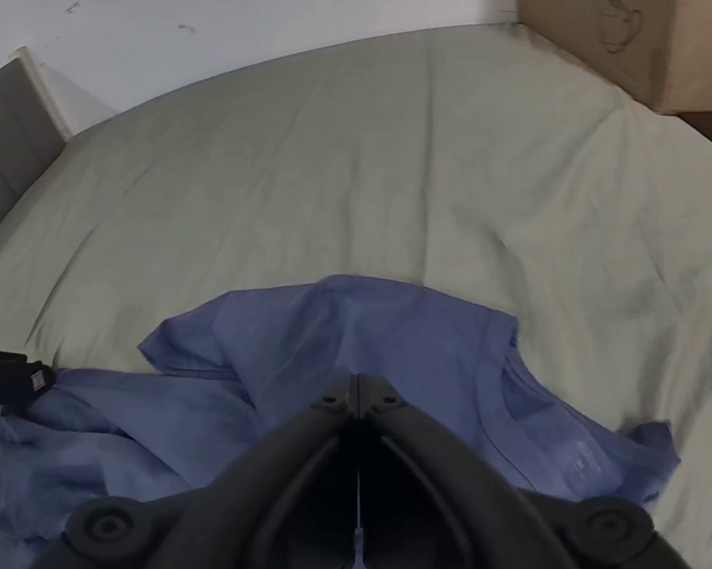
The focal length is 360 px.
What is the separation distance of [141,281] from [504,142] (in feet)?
1.513

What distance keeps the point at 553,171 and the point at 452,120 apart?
0.164 metres

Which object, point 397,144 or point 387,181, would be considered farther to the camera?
point 397,144

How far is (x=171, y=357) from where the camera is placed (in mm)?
277

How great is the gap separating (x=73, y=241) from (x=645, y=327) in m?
0.719

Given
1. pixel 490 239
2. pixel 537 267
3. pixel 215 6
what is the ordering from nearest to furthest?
pixel 537 267
pixel 490 239
pixel 215 6

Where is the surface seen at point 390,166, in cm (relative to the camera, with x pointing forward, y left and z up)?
(40.0, -4.1, 13.6)

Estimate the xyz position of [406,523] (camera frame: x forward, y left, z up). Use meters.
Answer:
(0.077, -0.012, -0.060)

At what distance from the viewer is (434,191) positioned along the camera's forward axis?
36.0cm

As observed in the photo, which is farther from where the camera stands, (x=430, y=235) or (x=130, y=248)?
(x=130, y=248)

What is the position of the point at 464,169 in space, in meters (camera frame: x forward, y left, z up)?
(0.373, -0.121, 0.125)

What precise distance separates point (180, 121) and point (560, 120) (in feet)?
2.365

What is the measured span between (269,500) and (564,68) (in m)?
0.745

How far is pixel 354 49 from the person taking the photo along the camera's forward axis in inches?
29.01

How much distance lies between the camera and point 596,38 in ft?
1.544

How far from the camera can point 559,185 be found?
13.04 inches

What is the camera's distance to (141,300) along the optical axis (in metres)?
0.345

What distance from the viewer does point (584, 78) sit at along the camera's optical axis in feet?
1.563

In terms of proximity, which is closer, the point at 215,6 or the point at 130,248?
the point at 130,248

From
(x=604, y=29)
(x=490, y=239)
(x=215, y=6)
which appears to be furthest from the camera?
(x=215, y=6)

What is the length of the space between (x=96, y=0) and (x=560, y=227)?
1221 mm

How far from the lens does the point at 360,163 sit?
41.6cm

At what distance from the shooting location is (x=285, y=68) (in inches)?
28.94
